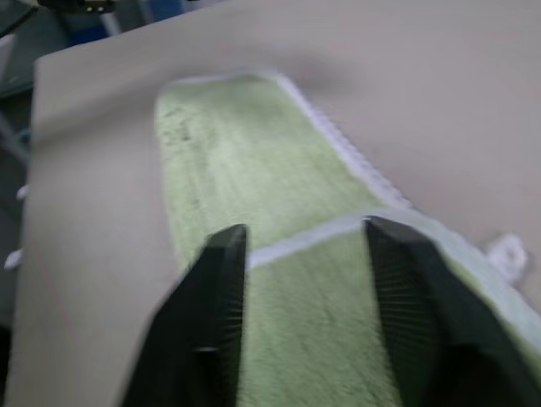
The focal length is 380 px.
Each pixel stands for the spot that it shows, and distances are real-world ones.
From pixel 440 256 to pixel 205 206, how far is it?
162 millimetres

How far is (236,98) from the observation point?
0.29 m

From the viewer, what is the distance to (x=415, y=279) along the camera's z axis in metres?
0.07

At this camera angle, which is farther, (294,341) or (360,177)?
(360,177)

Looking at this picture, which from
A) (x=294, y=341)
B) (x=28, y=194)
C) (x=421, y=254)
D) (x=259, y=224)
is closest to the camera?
(x=421, y=254)

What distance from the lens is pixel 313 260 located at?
167mm

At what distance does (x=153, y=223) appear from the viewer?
0.733 feet

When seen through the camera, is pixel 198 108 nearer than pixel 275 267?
No

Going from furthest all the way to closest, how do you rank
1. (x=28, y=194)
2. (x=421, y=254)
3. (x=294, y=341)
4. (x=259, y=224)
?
(x=28, y=194) > (x=259, y=224) > (x=294, y=341) > (x=421, y=254)

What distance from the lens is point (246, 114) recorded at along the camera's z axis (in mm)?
279

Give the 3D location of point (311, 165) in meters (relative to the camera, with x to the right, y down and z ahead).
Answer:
(0.025, -0.022, 0.228)

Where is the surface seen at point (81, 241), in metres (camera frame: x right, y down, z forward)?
(-0.114, 0.023, 0.226)

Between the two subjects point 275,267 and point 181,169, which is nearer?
point 275,267

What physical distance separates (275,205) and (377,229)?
11.5 centimetres

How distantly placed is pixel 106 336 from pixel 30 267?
0.08 m

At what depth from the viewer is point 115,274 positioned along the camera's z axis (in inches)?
7.88

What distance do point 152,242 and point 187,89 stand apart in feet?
0.49

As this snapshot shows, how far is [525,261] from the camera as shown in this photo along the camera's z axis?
157 millimetres

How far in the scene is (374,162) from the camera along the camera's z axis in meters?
0.23

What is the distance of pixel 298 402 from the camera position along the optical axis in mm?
121

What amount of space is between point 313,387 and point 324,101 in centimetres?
22.2

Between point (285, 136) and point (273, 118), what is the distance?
25mm

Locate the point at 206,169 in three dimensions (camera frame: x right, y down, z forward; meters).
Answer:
(-0.041, -0.021, 0.240)
